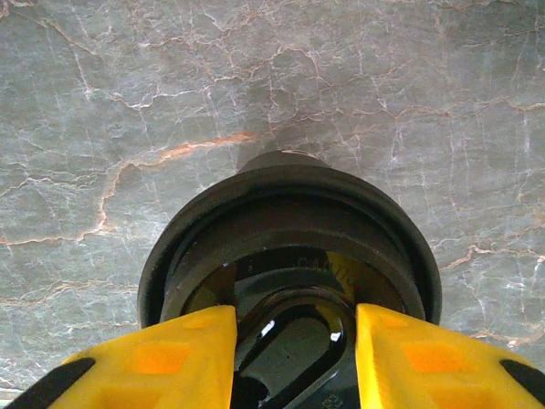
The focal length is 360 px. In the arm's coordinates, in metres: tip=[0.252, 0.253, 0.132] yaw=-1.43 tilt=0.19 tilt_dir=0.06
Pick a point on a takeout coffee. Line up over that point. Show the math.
Takeout coffee: at (292, 217)
Spot straight below the gripper: (297, 321)
Error right in the image ≈ -0.001 m
Error up in the image ≈ 0.027 m
Image right, in the arm's axes = (cos(yaw), sin(yaw)) = (cos(-1.43), sin(-1.43)) = (0.140, -0.990)
Image up, in the arm's axes = (-sin(yaw), cos(yaw)) = (0.990, 0.140)
Move = error right × image right + error up × image up = -0.001 × (0.140, -0.990) + 0.027 × (0.990, 0.140) = (0.027, 0.005) m
Goal = tip + move = (0.252, 0.253) + (0.027, 0.005) = (0.279, 0.258) m
Distance to move = √(0.027² + 0.005²) = 0.027 m
Lined up before the move (within 0.02 m)? 0.027 ≥ 0.02, so no
